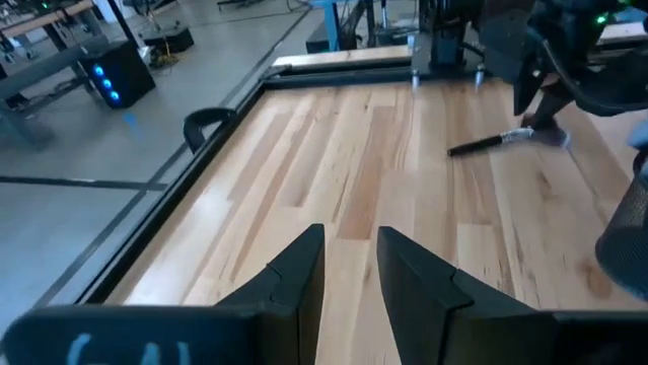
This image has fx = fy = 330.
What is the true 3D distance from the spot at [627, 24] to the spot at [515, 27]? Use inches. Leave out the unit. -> 19.1
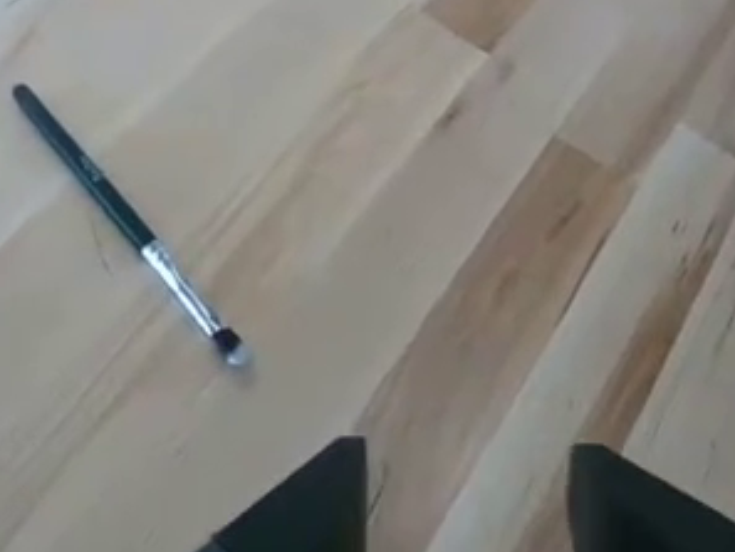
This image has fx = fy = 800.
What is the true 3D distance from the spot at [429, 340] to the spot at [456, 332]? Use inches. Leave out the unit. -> 0.4
